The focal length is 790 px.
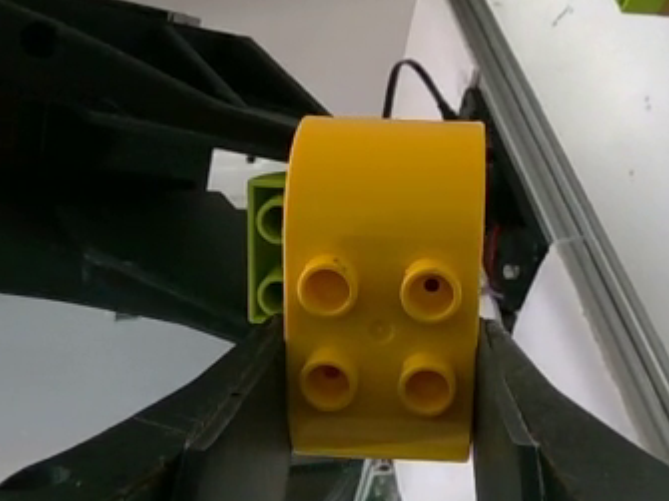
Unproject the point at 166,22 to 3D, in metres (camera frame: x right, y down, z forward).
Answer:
(-0.044, -0.060, 0.209)

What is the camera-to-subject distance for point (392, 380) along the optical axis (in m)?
0.127

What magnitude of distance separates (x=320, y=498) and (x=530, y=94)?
8.748 ft

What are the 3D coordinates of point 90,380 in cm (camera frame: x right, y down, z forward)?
(-83.5, 44.7, 281.4)

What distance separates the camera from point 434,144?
0.410 ft

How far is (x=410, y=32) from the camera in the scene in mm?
844

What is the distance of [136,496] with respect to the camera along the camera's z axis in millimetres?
68

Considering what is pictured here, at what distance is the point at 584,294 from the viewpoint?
476mm

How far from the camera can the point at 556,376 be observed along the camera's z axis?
20.57 inches

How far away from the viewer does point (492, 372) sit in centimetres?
11.0

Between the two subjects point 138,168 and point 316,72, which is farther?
point 316,72

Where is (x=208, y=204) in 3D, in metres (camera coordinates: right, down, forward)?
(-0.033, -0.013, 0.215)

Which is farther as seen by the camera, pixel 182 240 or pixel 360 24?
pixel 360 24

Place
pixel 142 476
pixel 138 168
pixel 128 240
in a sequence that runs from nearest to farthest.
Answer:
pixel 142 476 < pixel 128 240 < pixel 138 168

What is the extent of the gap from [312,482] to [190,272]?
303.5cm

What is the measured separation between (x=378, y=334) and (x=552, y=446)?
47 mm

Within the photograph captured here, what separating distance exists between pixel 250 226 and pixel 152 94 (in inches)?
1.73

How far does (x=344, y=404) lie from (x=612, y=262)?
1.211ft

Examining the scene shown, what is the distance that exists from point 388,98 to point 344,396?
2.586 feet

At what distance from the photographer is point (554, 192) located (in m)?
0.529

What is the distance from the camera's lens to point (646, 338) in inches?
16.57

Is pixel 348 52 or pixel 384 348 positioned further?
pixel 348 52

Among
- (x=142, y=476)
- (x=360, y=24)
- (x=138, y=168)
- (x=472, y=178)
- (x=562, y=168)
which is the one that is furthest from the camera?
(x=360, y=24)
